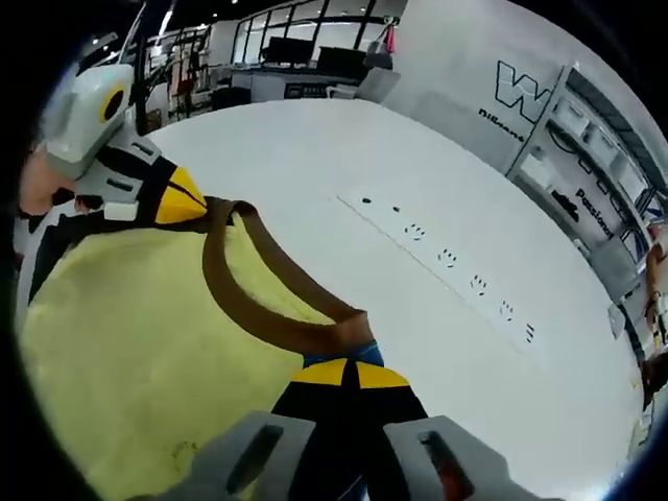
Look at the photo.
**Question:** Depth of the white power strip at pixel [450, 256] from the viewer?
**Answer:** 20.5 centimetres.

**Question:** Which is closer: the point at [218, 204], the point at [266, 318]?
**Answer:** The point at [266, 318].

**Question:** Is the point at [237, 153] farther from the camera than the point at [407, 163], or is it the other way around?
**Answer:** The point at [407, 163].

